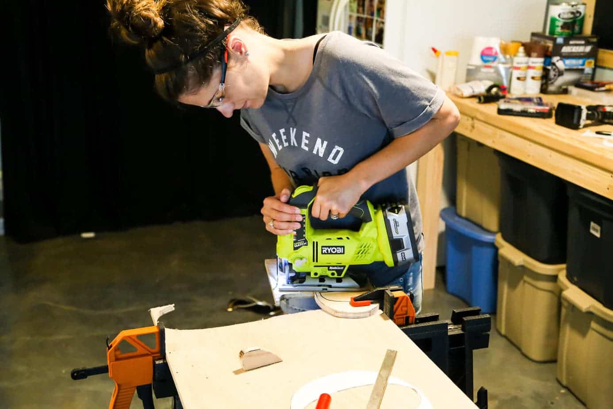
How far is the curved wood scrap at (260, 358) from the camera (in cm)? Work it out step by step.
Endpoints: (241, 367), (281, 359)
Actual size: about 7.0 cm
Apparent size = sqrt((281 - 241)^2 + (367 - 359)^2) = 41 px
Focal length: about 640 px
Distance = focal length * actual size / apparent size = 640 * 7.0 / 41 = 109.3 cm
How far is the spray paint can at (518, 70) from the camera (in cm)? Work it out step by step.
Endpoints: (520, 45), (516, 95)
Actual size: about 20.5 cm
Apparent size = sqrt((520 - 516)^2 + (95 - 45)^2) = 50 px
Distance = focal length * actual size / apparent size = 640 * 20.5 / 50 = 262.4 cm
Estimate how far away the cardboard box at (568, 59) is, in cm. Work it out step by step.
Endpoints: (530, 40), (597, 40)
Actual size: about 27.2 cm
Apparent size = 597 - 530 = 67 px
Distance = focal length * actual size / apparent size = 640 * 27.2 / 67 = 259.8 cm
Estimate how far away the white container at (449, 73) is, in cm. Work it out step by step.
Endpoints: (450, 50), (446, 90)
Actual size: about 16.9 cm
Apparent size = sqrt((450 - 446)^2 + (90 - 50)^2) = 40 px
Distance = focal length * actual size / apparent size = 640 * 16.9 / 40 = 270.4 cm
